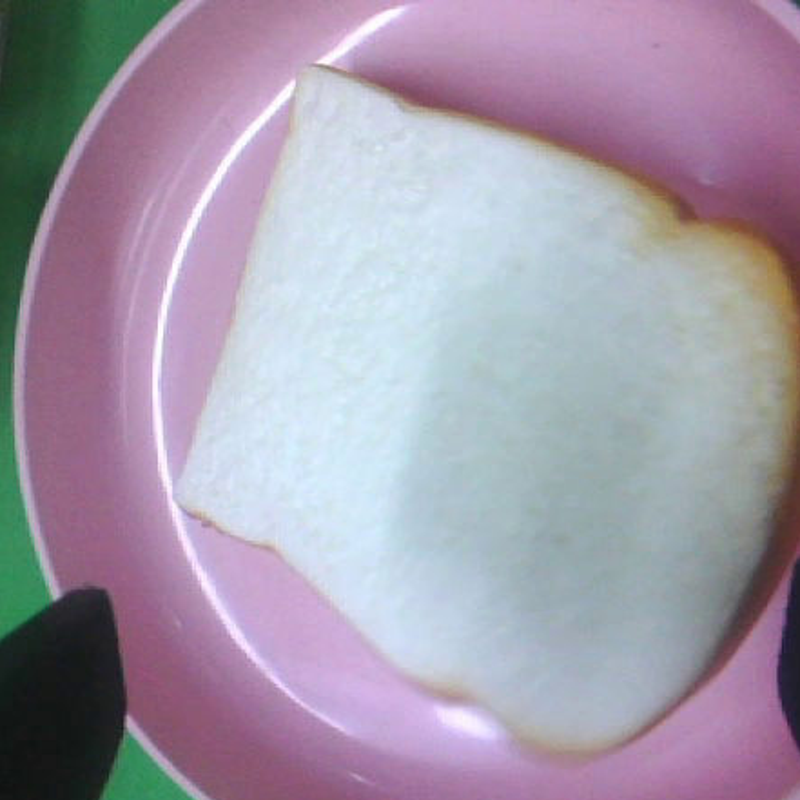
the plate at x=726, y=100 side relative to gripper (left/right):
right
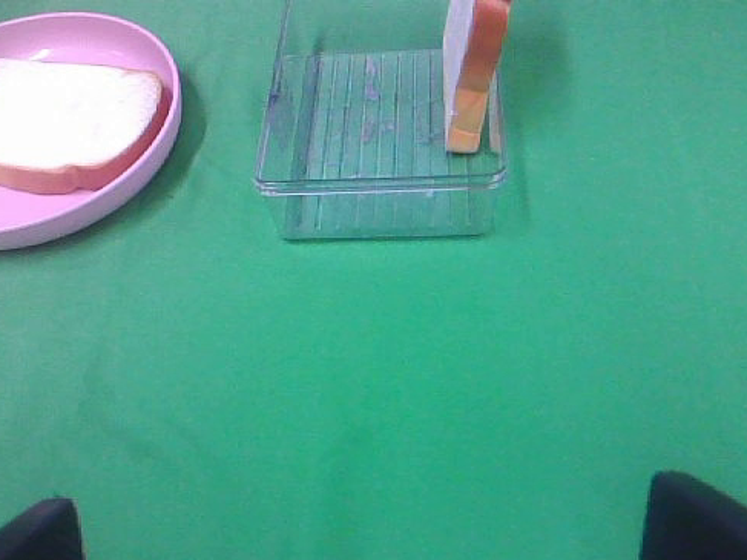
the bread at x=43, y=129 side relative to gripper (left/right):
left
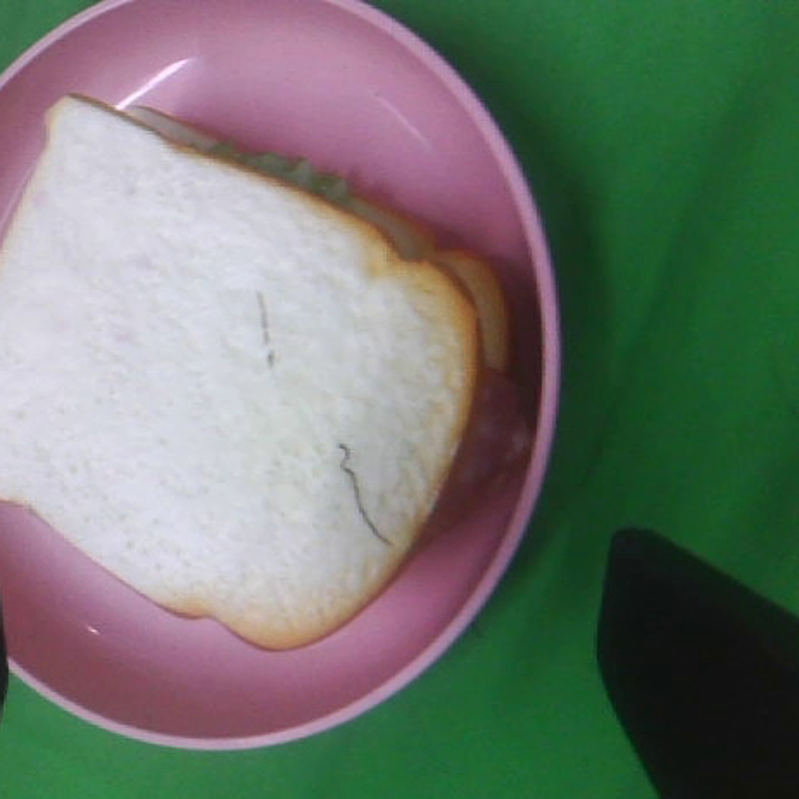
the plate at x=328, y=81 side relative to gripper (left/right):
right
